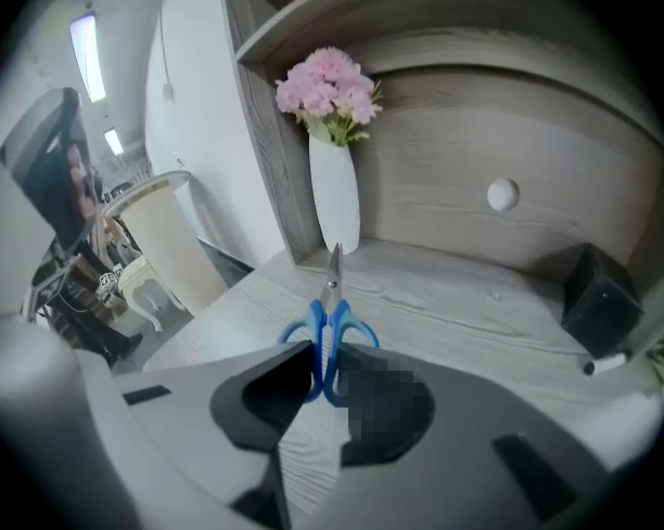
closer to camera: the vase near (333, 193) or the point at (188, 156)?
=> The vase near (333, 193)
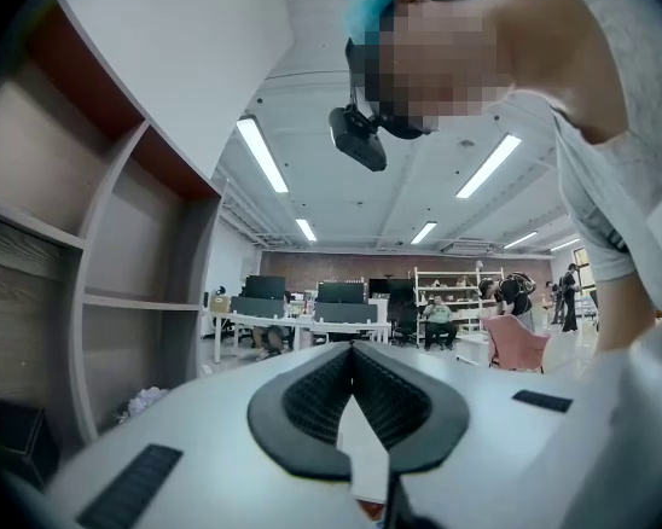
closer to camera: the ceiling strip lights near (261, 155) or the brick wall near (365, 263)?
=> The ceiling strip lights
